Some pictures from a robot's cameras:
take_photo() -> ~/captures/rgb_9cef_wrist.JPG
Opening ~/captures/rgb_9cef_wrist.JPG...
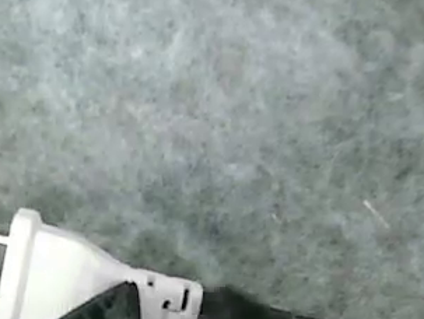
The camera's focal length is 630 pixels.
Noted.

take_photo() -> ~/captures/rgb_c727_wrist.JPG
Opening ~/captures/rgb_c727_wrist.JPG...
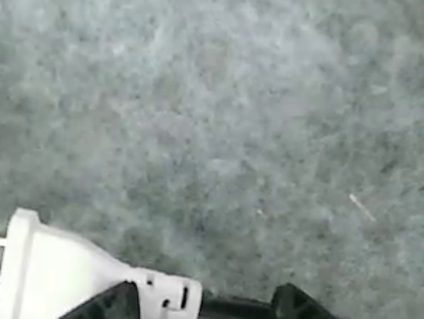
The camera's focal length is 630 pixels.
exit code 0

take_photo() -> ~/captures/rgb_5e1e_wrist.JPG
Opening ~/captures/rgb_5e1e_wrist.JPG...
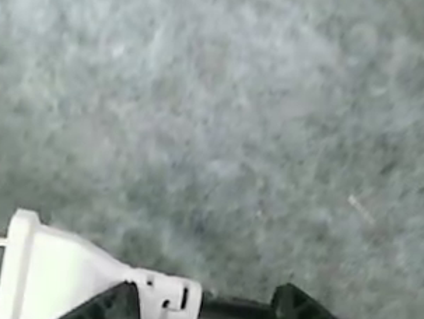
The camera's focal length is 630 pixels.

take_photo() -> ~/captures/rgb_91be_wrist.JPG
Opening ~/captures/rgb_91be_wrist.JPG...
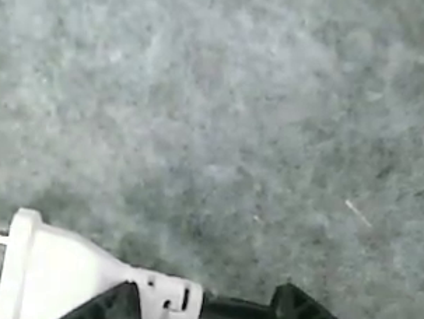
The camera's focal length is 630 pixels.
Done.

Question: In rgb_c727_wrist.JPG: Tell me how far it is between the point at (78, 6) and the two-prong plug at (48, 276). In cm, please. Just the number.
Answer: 5

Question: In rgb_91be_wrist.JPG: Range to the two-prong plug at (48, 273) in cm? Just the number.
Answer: 12

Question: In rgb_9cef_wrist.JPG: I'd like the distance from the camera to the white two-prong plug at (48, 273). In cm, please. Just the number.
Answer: 11

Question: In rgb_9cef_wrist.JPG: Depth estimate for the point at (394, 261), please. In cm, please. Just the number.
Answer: 13

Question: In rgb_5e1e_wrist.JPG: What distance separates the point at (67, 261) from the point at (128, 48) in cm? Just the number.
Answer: 4

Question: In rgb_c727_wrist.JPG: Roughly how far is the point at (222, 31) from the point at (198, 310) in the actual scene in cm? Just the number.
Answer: 6

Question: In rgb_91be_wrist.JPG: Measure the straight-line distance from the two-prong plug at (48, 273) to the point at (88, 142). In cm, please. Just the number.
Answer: 3

